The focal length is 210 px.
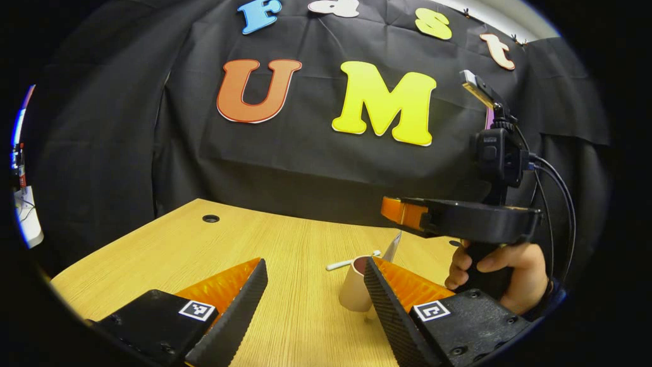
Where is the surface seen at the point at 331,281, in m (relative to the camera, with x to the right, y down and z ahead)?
(0.011, 0.211, 0.345)

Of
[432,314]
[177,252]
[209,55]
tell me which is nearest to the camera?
[432,314]

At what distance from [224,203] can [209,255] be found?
336 millimetres

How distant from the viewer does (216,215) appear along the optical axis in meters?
0.536

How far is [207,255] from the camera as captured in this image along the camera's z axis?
13.17 inches

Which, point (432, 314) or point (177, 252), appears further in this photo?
point (177, 252)

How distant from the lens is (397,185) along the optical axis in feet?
2.085

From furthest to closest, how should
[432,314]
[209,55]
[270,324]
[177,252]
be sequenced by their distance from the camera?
[209,55]
[177,252]
[270,324]
[432,314]

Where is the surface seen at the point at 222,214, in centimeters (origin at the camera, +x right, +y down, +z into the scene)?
(-31.0, 10.9, 54.9)

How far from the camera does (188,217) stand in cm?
46.4

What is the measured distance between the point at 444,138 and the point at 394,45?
1.457ft

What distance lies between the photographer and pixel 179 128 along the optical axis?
0.554m

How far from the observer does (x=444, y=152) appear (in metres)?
0.611

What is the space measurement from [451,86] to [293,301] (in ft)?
2.873

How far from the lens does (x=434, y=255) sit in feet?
1.510

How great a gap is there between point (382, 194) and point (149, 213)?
0.836m

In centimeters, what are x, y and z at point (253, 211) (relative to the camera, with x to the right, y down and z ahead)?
(-24.2, 10.5, 63.8)

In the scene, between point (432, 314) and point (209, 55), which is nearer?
point (432, 314)

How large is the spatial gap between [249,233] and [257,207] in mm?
184

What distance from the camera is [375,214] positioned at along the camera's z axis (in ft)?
2.164

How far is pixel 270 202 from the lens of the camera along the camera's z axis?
644mm

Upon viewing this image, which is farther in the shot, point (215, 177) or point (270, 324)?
point (215, 177)

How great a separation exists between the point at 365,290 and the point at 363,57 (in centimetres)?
75.5
